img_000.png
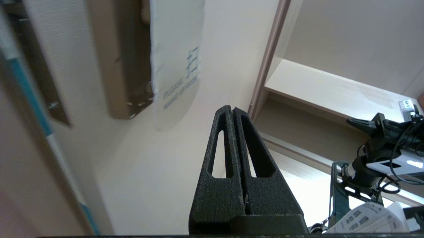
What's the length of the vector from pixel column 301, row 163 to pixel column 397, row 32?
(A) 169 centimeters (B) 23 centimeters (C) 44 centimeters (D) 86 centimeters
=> D
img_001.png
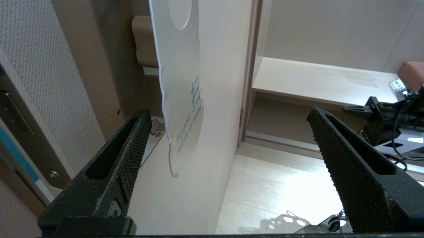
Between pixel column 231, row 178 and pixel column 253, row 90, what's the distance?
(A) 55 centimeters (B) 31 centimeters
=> A
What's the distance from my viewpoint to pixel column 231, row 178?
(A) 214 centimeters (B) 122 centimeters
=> B
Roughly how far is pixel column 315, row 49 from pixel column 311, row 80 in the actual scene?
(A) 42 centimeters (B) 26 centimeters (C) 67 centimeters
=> B
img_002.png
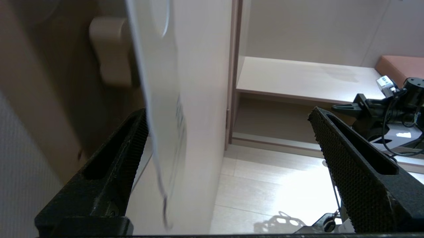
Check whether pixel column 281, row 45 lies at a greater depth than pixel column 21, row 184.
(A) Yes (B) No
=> A
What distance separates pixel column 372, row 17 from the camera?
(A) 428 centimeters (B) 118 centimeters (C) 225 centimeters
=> B
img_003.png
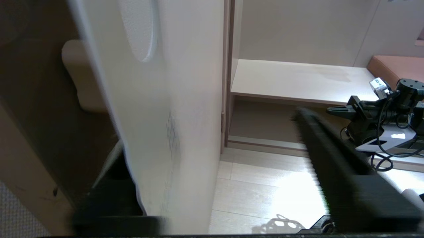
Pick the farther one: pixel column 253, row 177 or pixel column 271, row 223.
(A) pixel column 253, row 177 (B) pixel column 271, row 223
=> A
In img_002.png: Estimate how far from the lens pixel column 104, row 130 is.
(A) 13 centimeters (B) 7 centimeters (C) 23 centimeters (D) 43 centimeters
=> A
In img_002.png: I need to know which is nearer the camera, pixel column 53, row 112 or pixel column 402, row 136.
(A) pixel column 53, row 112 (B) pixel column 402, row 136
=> A
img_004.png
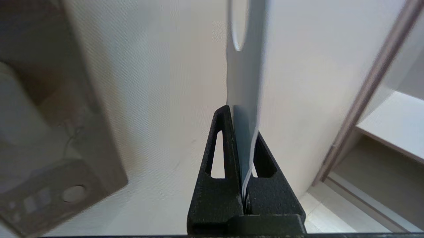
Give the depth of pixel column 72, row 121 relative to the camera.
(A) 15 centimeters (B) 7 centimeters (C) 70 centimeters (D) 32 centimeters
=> A
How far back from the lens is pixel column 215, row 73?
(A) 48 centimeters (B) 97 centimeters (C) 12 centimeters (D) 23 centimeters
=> D
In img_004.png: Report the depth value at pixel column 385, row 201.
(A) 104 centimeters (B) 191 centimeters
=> A
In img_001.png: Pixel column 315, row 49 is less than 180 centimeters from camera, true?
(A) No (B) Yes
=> B
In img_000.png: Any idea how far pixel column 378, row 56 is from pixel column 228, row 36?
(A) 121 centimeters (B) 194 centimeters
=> A
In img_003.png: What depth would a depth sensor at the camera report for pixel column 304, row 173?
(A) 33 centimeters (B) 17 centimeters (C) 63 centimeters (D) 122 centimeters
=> D
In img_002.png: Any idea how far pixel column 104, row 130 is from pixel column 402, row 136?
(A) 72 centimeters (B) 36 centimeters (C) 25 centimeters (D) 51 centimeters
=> A
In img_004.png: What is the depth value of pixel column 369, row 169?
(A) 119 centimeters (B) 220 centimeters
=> A
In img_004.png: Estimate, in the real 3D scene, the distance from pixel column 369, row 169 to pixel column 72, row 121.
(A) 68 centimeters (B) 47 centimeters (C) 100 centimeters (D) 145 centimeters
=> D
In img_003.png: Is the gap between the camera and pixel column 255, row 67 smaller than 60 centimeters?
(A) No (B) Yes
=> A
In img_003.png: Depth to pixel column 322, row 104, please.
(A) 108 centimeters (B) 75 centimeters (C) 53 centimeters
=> A
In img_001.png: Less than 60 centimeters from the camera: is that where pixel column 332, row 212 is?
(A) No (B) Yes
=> A
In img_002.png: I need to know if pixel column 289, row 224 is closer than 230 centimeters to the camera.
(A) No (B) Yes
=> B
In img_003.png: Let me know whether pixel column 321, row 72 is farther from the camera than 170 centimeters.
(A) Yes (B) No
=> B
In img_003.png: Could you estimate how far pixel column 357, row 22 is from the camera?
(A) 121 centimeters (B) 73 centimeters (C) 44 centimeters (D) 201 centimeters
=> A
